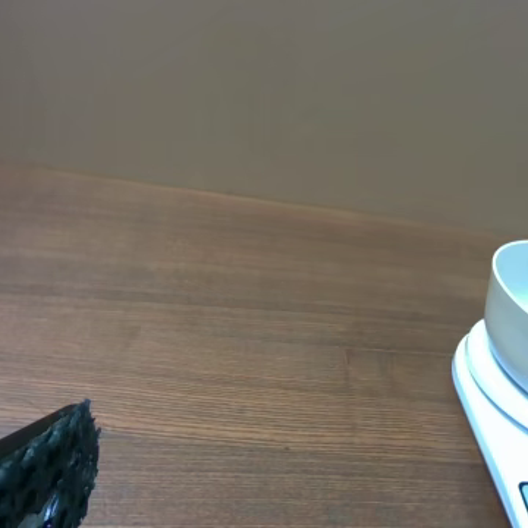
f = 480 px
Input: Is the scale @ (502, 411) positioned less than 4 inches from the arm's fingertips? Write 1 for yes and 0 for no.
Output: 0
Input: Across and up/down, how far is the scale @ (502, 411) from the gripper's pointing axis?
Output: 4.5 inches right / 6.1 inches down
